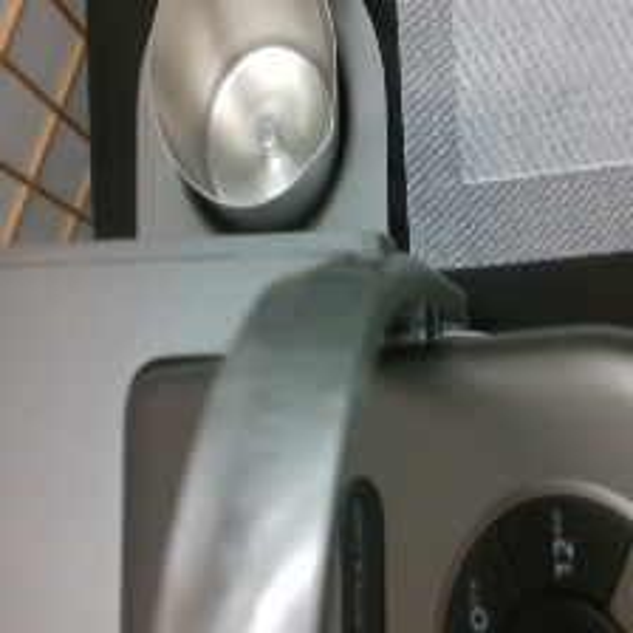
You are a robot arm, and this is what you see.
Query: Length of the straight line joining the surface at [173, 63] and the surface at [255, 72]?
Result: 7.0 cm
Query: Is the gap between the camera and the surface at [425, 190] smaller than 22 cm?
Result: no
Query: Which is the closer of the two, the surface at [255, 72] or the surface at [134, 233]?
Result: the surface at [255, 72]
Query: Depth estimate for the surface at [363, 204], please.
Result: 37.6 cm
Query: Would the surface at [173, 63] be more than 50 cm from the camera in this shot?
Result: no
